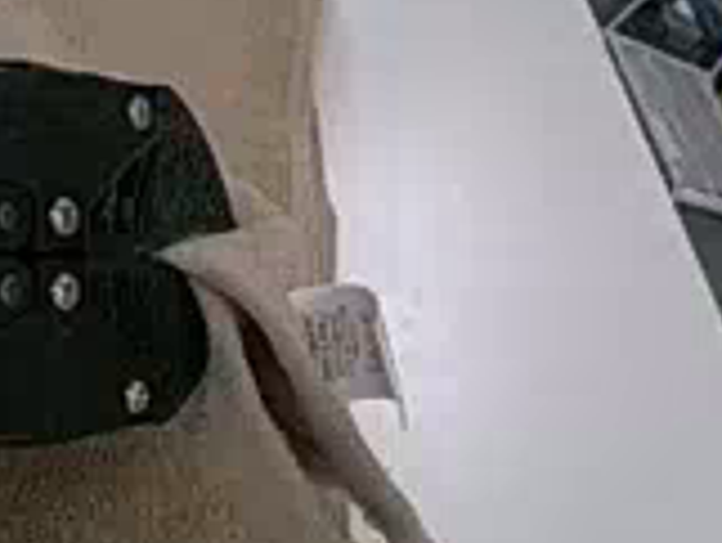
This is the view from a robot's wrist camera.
Query: Which is nearer in depth, the surface at <661, 38> or the surface at <477, 388>? Return JSON.
Result: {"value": "surface at <477, 388>"}
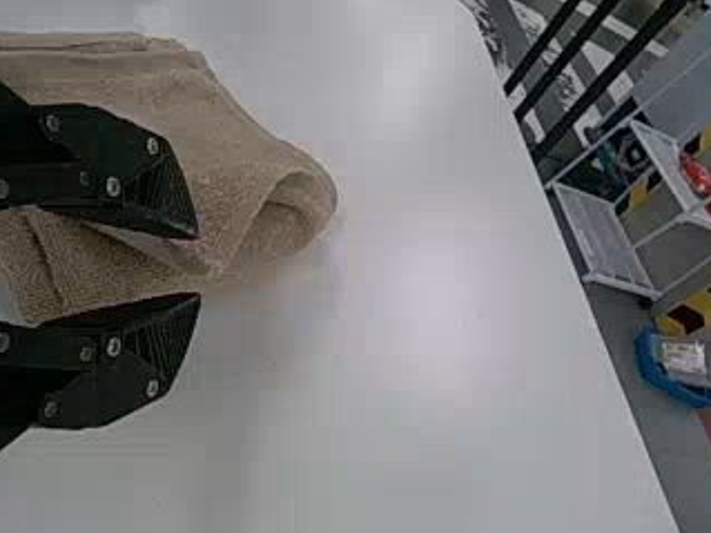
Query: Which is nearer in depth, the surface at <239, 391> or the surface at <687, 342>? Return JSON.
Result: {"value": "surface at <239, 391>"}
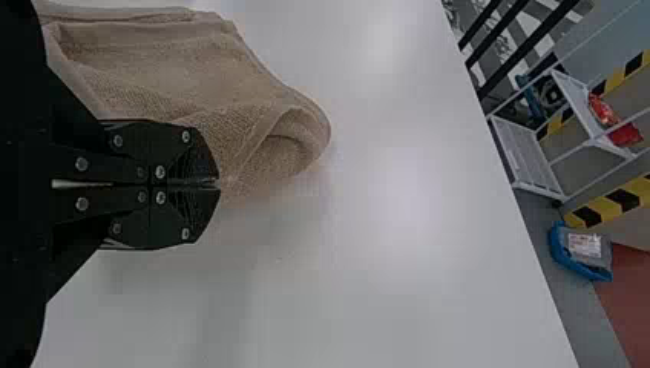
Query: Which is nearer in depth, the surface at <321, 319> or the surface at <525, 137>? Return JSON.
Result: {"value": "surface at <321, 319>"}
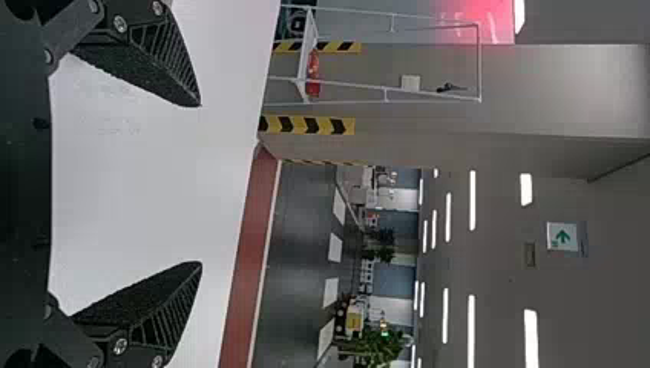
Query: Which is nearer in depth, the surface at <354, 213> or the surface at <377, 246>? Return JSON.
Result: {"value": "surface at <354, 213>"}
